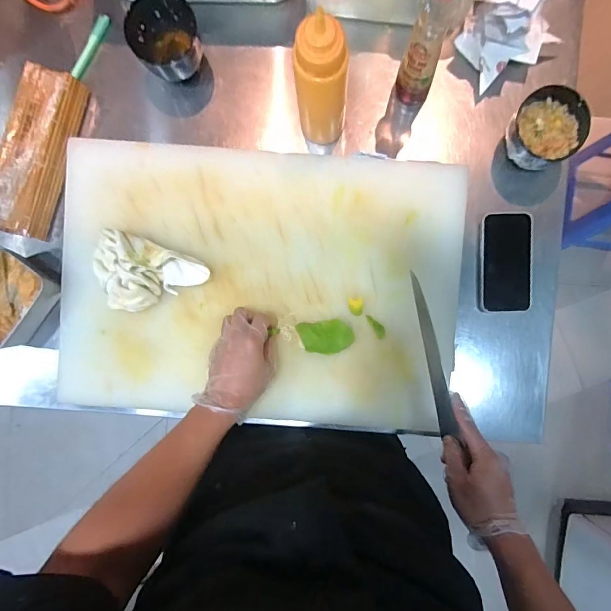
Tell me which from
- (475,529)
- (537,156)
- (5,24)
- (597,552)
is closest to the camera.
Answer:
(475,529)

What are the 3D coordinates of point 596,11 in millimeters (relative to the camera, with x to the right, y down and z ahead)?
(1167, -1142, 1627)

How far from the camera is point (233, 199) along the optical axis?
0.60 m

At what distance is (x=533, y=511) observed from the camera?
48.34 inches

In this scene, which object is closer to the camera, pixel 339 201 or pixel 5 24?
pixel 339 201

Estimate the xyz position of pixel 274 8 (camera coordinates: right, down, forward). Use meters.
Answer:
(-0.042, -0.434, 0.648)

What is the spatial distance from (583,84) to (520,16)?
165.3 cm

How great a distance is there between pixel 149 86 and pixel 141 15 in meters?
0.09

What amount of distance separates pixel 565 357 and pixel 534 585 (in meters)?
1.23

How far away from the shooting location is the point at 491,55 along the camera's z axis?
1.895ft

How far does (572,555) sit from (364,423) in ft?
3.46

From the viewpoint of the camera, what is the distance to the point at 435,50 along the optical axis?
0.52 m

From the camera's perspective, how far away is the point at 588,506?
111.6 cm

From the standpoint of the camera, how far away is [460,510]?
411 millimetres

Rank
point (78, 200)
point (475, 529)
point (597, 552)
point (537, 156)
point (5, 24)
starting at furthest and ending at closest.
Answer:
point (597, 552) > point (5, 24) > point (78, 200) > point (537, 156) > point (475, 529)

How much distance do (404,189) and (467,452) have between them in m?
0.38

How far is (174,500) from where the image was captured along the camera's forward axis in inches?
15.33

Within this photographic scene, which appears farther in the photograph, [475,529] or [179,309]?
[179,309]

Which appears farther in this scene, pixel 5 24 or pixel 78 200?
pixel 5 24

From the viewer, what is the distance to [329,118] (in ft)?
1.88

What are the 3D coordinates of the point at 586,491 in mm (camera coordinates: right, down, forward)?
(1066, 704, 1283)

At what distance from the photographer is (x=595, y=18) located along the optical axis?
1639 mm

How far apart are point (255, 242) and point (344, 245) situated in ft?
0.43
